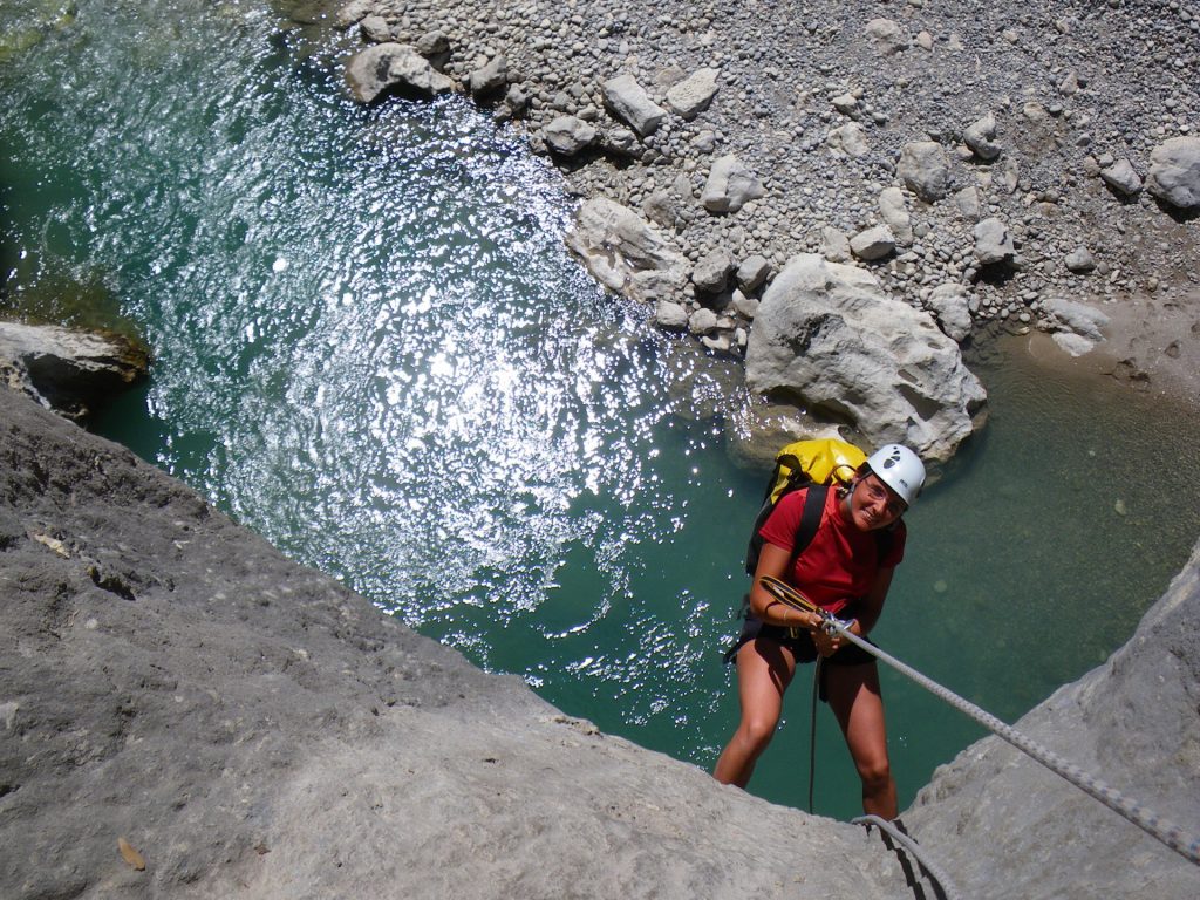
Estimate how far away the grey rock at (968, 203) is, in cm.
919.5
